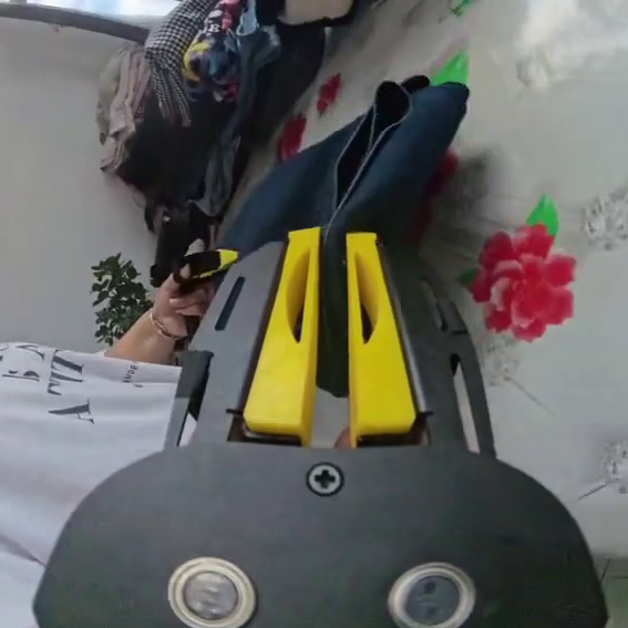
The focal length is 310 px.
Prompt: Is the point at [121, 74] nearer the camera than the point at [557, 32], or is it the reverse? Use a full sentence.
Response: Comparing how far the point at [121, 74] and the point at [557, 32] are from the camera, the nearer is the point at [557, 32].

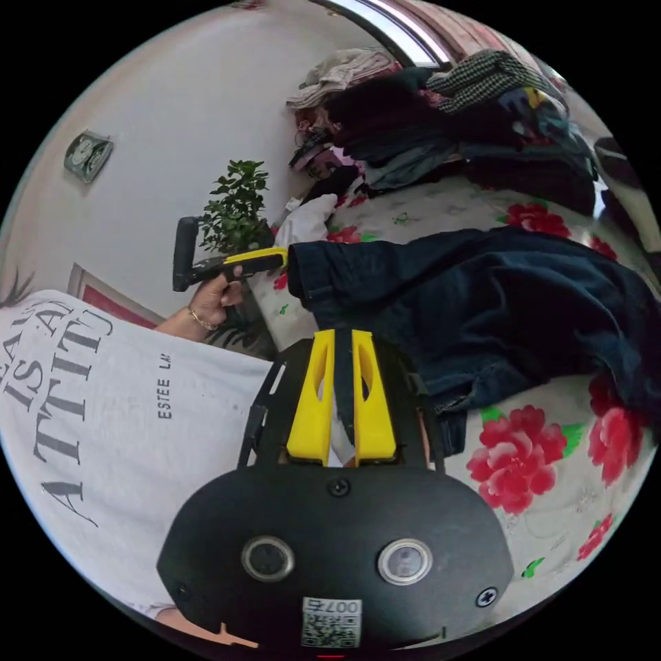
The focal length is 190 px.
Prompt: Is the point at [274, 169] nearer the camera than the point at [228, 186], or is it the reverse? Use a full sentence.
Response: Comparing how far the point at [274, 169] and the point at [228, 186] are from the camera, the nearer is the point at [228, 186].

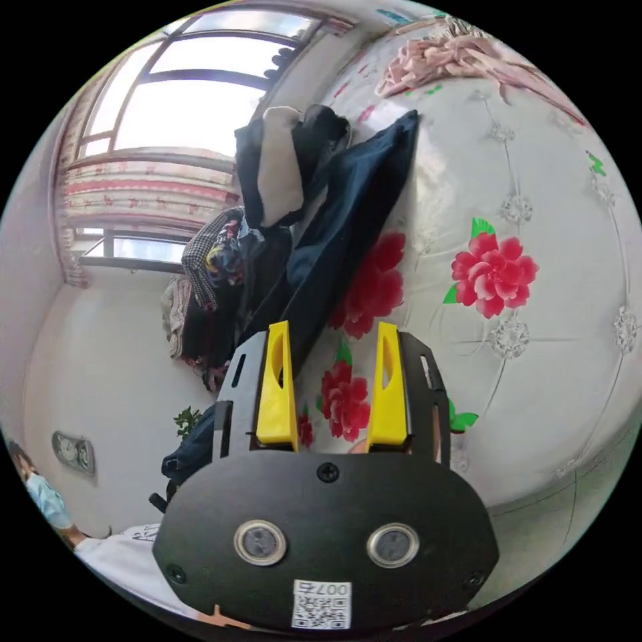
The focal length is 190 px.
Prompt: Is the point at [317, 352] nearer the camera than the point at [477, 413], or is it the reverse? Use a full sentence.
Response: Comparing how far the point at [317, 352] and the point at [477, 413] are from the camera, the nearer is the point at [477, 413].

